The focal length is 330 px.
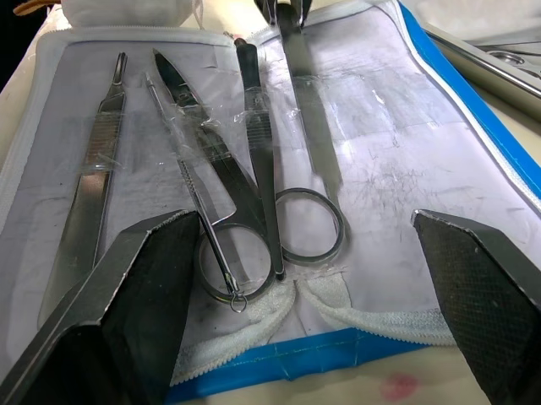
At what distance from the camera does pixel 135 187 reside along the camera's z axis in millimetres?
109

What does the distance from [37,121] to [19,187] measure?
0.03 m

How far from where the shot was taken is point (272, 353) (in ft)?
0.26

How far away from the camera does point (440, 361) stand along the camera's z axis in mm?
80

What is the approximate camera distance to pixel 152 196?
0.353 feet

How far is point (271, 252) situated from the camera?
9.4 centimetres

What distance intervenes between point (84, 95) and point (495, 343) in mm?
161

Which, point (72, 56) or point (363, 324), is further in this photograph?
point (72, 56)

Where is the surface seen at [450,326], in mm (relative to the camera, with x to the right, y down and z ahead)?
(43, 30, 78)

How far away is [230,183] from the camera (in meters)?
0.11

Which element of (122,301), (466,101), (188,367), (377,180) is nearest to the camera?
(122,301)

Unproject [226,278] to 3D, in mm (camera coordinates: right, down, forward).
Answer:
(-12, 22, 91)

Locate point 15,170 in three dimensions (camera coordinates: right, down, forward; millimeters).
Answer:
(-86, -10, 110)

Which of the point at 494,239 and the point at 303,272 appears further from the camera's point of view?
the point at 303,272

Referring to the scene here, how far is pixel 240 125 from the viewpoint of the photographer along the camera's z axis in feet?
0.42

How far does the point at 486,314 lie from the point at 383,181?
55mm

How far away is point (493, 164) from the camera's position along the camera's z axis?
0.379 ft

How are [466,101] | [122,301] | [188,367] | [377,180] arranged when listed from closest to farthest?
[122,301], [188,367], [377,180], [466,101]

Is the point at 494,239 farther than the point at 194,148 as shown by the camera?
No

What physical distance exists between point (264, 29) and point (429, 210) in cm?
13.3

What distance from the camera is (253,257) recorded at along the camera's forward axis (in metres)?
0.10

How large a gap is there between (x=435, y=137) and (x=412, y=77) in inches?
1.61

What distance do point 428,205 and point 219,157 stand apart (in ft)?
0.24
